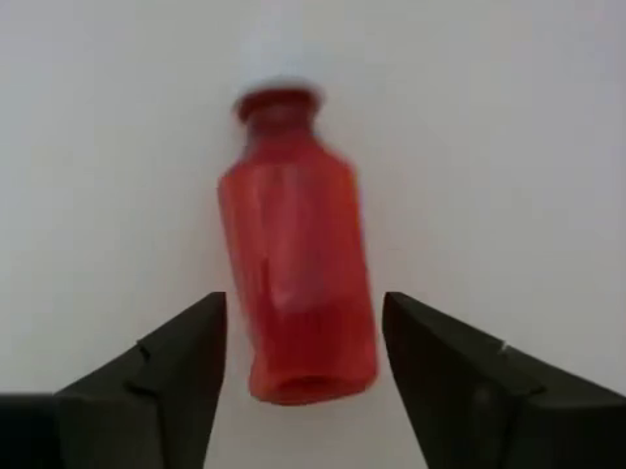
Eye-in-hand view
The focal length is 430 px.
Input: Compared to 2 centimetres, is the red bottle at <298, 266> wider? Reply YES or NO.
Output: YES
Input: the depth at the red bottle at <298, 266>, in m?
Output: 0.103 metres
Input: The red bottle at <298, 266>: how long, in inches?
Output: 3.5 inches
